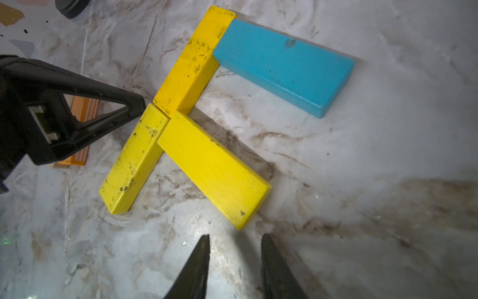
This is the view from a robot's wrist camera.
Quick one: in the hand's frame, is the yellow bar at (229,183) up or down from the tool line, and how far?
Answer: up: 2.5cm
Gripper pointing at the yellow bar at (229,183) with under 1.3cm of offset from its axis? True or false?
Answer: false
